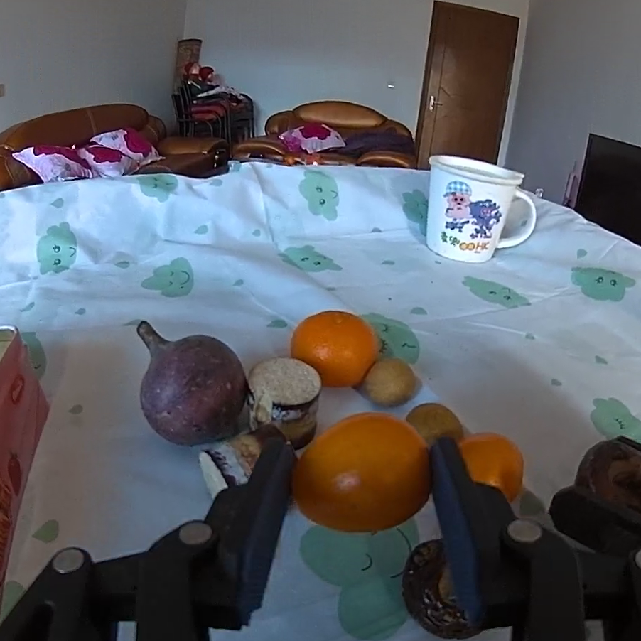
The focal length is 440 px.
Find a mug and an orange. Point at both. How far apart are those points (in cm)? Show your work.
Mug: pixel (472, 195), depth ≈ 39.5 cm
Orange: pixel (362, 475), depth ≈ 10.8 cm
Offset across the image ≈ 20.6 cm
Depth offset = 39.5 − 10.8 = 28.7 cm
Straight-line distance = √(offset across the image² + depth offset²) = √(20.6² + 28.7²) = 35.3 cm
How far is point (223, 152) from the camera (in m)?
3.291
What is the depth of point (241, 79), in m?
3.824
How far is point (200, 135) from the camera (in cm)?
359.1
